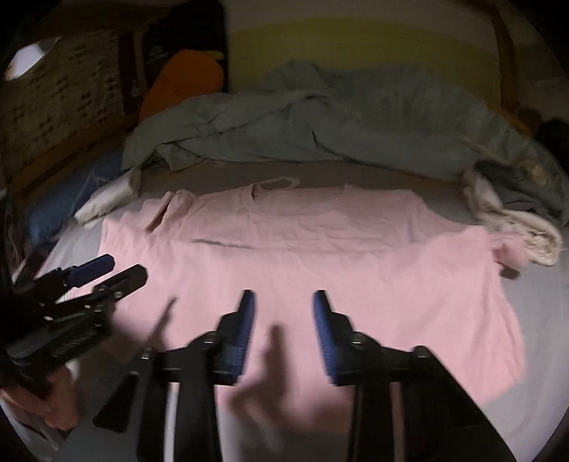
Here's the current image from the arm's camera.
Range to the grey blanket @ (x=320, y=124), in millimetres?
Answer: approximately 452 millimetres
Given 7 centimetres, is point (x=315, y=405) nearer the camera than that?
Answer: no
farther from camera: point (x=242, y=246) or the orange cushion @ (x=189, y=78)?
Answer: the orange cushion @ (x=189, y=78)
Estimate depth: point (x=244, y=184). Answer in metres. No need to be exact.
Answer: approximately 0.42 metres
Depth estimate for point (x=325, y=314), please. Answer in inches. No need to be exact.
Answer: approximately 4 inches
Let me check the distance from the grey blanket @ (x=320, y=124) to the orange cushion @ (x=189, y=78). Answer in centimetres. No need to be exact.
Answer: approximately 72 centimetres
